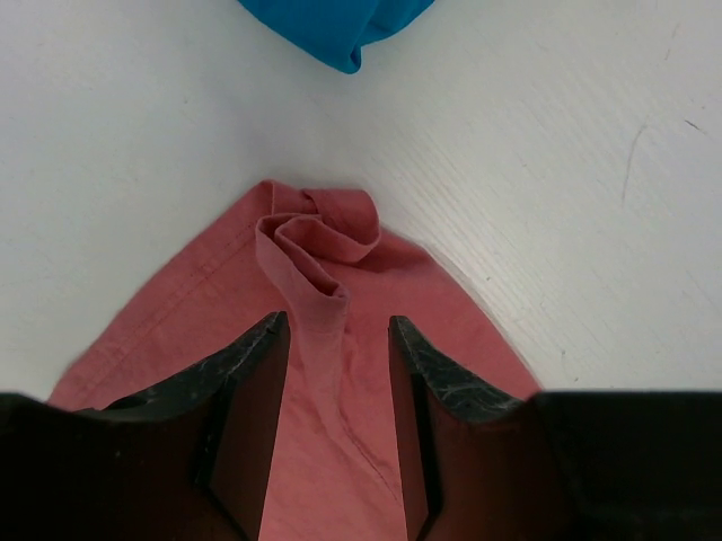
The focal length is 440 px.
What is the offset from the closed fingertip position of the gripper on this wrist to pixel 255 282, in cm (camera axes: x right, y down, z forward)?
(-4.5, -1.3, 8.2)

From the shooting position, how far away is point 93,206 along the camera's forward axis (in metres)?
0.224

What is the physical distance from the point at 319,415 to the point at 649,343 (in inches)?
7.44

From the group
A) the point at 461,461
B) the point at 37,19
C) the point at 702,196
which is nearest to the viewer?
the point at 461,461

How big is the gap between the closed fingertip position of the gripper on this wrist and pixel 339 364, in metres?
0.067

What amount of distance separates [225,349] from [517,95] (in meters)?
0.181

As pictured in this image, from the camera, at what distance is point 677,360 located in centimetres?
24.7

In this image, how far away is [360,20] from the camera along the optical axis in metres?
0.168

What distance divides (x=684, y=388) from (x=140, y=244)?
313 mm

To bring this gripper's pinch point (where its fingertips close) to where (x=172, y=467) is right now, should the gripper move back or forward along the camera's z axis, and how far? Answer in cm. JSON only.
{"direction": "back", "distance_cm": 9.1}

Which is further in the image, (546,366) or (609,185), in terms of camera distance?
(546,366)

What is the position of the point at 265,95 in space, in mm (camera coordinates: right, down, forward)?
(-41, -85, 209)

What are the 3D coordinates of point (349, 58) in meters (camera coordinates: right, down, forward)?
(-0.001, -0.087, 0.178)

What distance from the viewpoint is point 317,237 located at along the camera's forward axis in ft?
0.687

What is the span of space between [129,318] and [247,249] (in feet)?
0.258

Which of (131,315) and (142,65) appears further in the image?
(131,315)

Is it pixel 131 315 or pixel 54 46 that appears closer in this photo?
pixel 54 46

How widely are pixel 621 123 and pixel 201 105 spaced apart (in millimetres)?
202

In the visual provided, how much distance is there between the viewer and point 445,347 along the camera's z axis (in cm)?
24.1

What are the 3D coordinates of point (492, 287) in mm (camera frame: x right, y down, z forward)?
(74, 7, 236)

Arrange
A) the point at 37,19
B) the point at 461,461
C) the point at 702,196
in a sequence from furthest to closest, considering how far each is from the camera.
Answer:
the point at 702,196
the point at 37,19
the point at 461,461

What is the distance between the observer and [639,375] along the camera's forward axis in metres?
0.250

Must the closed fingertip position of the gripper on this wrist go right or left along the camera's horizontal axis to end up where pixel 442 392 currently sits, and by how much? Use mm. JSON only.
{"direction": "right", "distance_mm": 22}

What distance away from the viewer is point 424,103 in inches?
8.25

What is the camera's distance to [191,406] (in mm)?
72

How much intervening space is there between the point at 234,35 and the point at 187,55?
0.024m

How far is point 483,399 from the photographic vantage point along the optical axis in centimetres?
7.8
